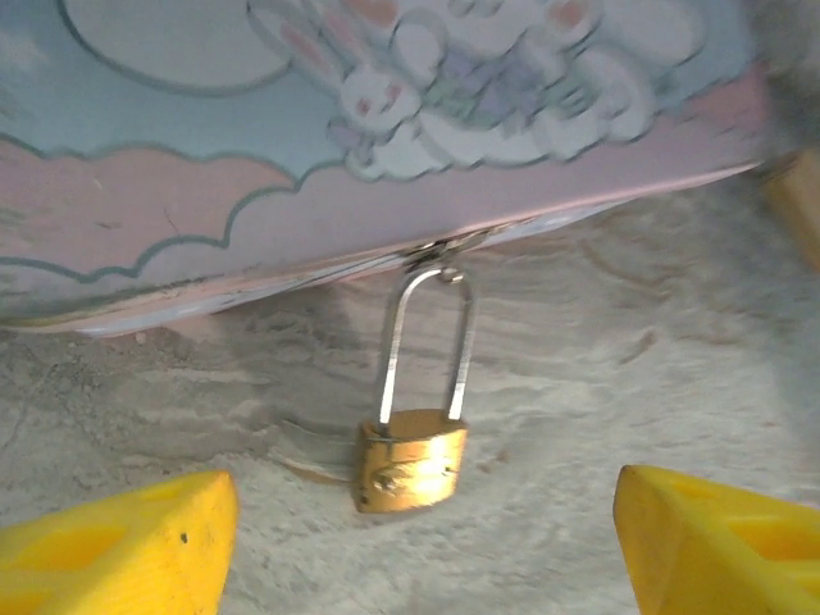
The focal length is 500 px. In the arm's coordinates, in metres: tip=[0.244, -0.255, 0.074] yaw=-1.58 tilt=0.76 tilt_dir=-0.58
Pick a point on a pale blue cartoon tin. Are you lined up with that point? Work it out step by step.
Pale blue cartoon tin: pixel (192, 205)
Where the gripper would land if it went straight down: (330, 460)
Gap right in the image ≈ -0.043 m
Gap up in the image ≈ 0.043 m
Image right, in the arm's axes = (cos(yaw), sin(yaw)) = (cos(-1.58), sin(-1.58)) = (-0.009, -1.000)
Image up, in the arm's axes = (-sin(yaw), cos(yaw)) = (1.000, -0.009)
Move = gap right × image right + gap up × image up = -0.043 × (-0.009, -1.000) + 0.043 × (1.000, -0.009) = (0.043, 0.043) m
New position = tip + move = (0.244, -0.255) + (0.043, 0.043) = (0.287, -0.212) m
Distance to move = √(0.043² + 0.043²) = 0.061 m
Lined up (within 0.02 m)? 0.061 ≥ 0.02, so no
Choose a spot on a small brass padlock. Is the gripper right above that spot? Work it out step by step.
Small brass padlock: pixel (410, 468)
Where the gripper would land if it went straight down: (330, 460)
Gap right in the image ≈ 0.016 m
Gap up in the image ≈ -0.001 m
Image right, in the arm's axes = (cos(yaw), sin(yaw)) = (cos(-1.58), sin(-1.58)) = (-0.009, -1.000)
Image up, in the arm's axes = (-sin(yaw), cos(yaw)) = (1.000, -0.009)
Move = gap right × image right + gap up × image up = 0.016 × (-0.009, -1.000) + (-0.001) × (1.000, -0.009) = (-0.001, -0.016) m
New position = tip + move = (0.244, -0.255) + (-0.001, -0.016) = (0.243, -0.271) m
Distance to move = √((-0.001)² + (-0.016)²) = 0.016 m
Lined up (within 0.02 m)? 0.016 < 0.02, so yes
